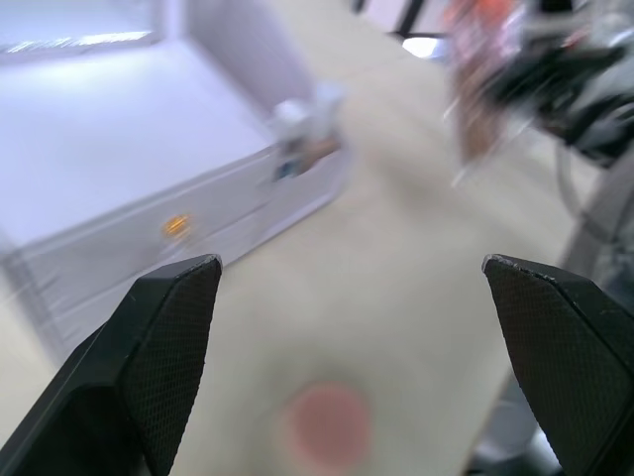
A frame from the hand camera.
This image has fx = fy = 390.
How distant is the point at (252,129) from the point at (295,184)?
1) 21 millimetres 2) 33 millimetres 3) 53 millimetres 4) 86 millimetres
4) 86 millimetres
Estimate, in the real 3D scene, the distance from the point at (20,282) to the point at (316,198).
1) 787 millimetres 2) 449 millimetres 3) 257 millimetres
3) 257 millimetres
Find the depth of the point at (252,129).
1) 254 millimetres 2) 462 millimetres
1) 254 millimetres
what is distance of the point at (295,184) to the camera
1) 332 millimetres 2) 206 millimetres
1) 332 millimetres
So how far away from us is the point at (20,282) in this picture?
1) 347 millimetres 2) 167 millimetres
2) 167 millimetres
